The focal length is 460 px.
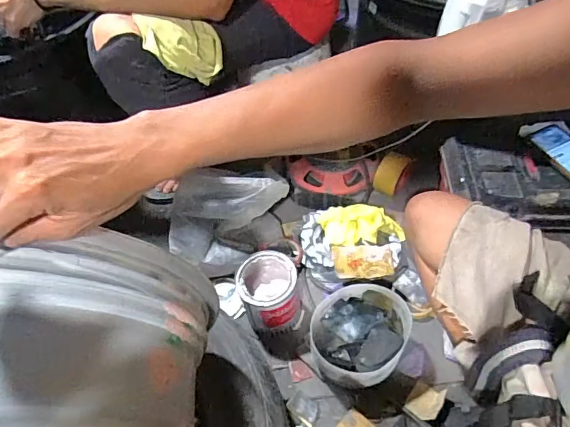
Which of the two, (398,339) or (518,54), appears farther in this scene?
(398,339)

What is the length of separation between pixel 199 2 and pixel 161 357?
1.711 feet

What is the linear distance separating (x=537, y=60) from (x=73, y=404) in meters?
0.411

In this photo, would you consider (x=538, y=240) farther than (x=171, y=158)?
Yes

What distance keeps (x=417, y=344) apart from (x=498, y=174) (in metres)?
0.331

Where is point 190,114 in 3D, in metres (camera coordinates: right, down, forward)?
(-0.075, -0.079, 0.370)

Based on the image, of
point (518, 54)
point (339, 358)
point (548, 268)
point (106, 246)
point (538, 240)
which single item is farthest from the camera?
point (339, 358)

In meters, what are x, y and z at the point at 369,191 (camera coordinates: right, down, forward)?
(0.185, -0.047, 0.996)

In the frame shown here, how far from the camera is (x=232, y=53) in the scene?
87.2 cm

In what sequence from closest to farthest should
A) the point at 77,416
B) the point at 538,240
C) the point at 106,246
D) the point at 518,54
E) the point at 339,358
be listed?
the point at 518,54, the point at 77,416, the point at 106,246, the point at 538,240, the point at 339,358

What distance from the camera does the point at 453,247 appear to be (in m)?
0.672

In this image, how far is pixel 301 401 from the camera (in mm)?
776

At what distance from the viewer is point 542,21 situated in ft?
0.985

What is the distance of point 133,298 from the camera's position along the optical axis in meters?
0.418

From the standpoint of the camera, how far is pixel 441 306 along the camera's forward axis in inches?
26.53

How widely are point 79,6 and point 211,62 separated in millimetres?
206

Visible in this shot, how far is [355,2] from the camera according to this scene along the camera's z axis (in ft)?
4.492

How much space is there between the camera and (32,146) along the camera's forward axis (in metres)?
0.324

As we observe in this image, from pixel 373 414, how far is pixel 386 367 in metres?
0.088

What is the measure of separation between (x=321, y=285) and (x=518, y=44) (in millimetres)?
657

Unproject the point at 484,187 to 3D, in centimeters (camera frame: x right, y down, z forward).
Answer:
(33.9, -4.4, 76.8)

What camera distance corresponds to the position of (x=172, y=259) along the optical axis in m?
0.464

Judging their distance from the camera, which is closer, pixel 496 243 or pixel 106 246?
pixel 106 246
